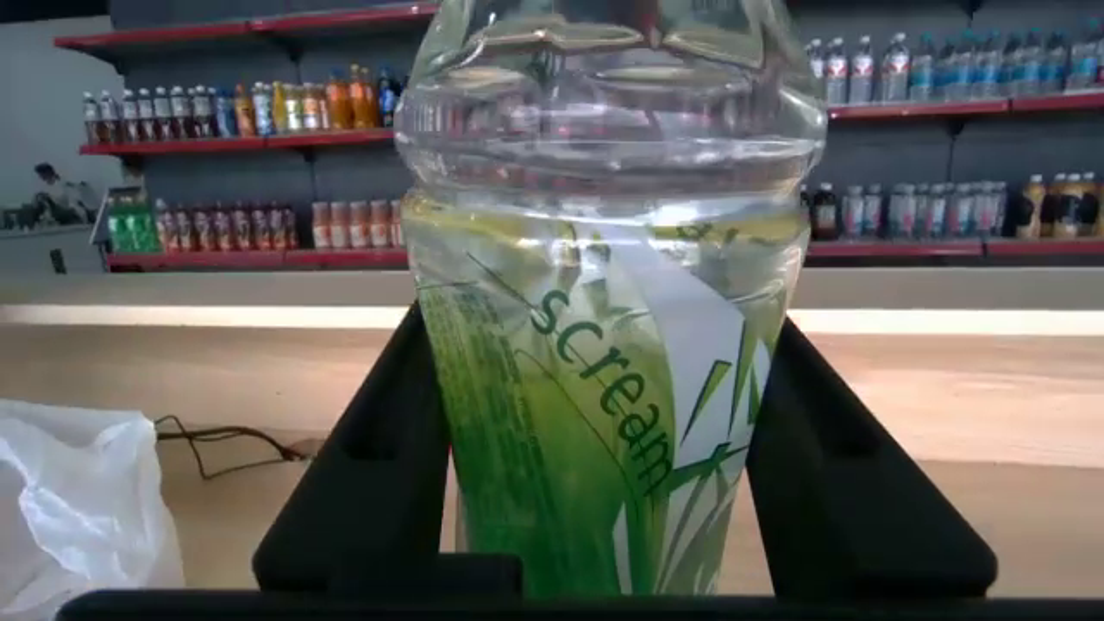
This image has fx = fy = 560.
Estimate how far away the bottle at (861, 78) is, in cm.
181.4
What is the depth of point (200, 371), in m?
0.616
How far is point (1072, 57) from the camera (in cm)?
174.1
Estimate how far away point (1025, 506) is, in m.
0.430
